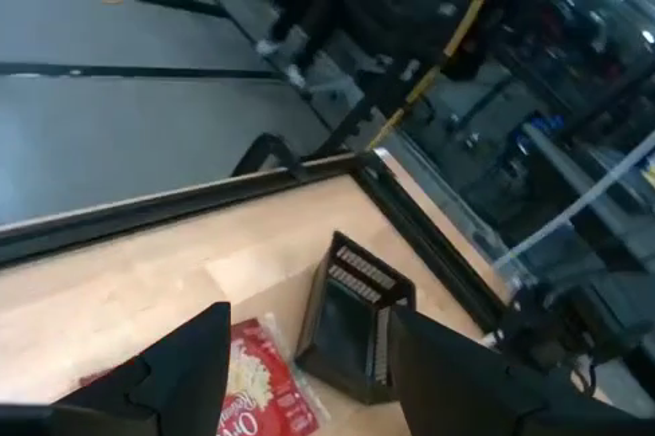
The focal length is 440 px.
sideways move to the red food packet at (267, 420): 1.0 cm to the left
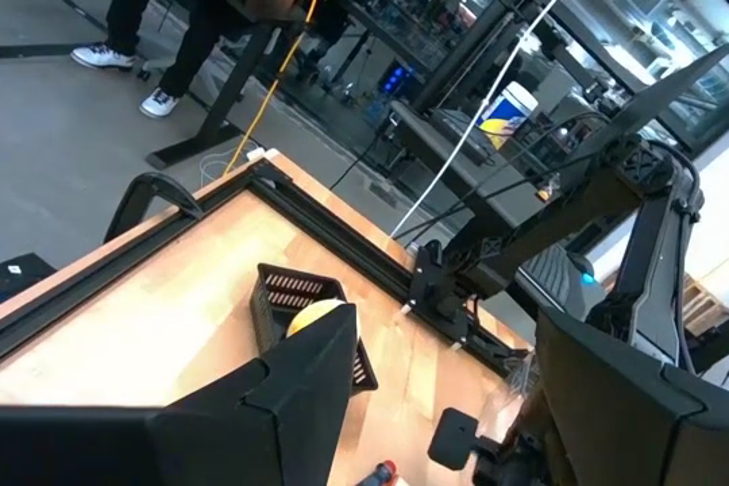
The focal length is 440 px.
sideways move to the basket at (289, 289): 14.8 cm to the left
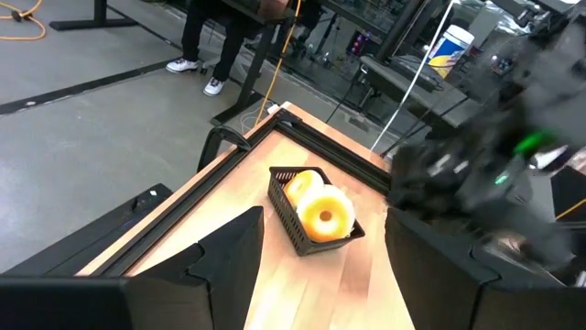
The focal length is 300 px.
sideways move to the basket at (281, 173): 3.6 cm to the left
